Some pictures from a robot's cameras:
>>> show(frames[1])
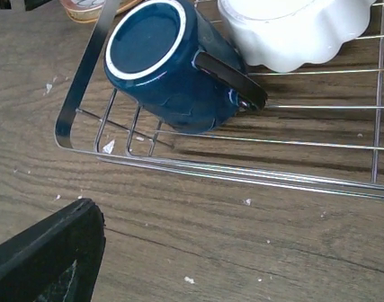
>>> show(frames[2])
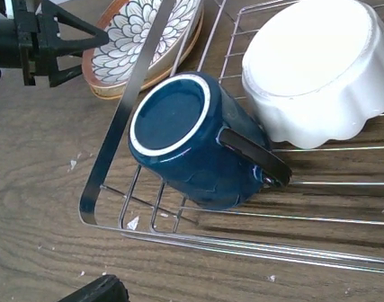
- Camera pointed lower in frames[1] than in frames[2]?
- yes
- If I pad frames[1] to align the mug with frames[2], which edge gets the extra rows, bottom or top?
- top
